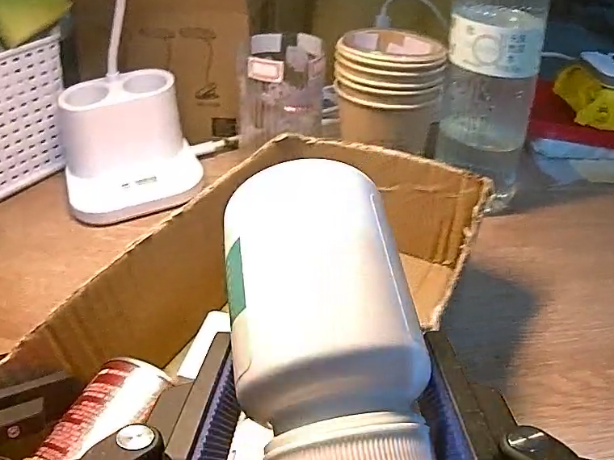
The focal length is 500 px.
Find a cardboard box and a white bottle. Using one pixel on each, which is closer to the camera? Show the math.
Cardboard box: pixel (154, 295), depth ≈ 22.0 cm
White bottle: pixel (329, 349), depth ≈ 8.8 cm
Depths: 8.8 < 22.0
Answer: white bottle
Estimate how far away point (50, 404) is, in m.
0.160
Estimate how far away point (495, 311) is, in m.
0.277
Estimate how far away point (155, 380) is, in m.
0.169
